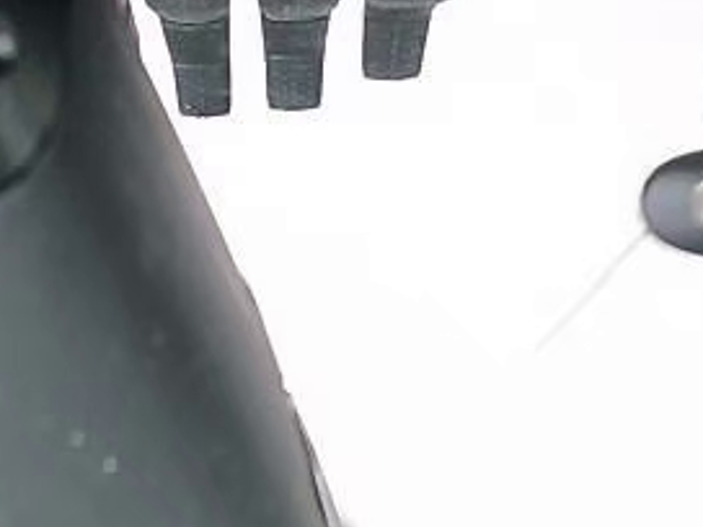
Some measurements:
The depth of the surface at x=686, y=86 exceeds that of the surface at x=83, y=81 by 45.1 centimetres.
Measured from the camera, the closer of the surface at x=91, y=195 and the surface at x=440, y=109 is the surface at x=91, y=195.
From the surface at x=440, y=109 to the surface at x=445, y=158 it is 3.4 centimetres.
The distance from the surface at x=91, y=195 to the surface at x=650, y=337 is 52.7 centimetres.
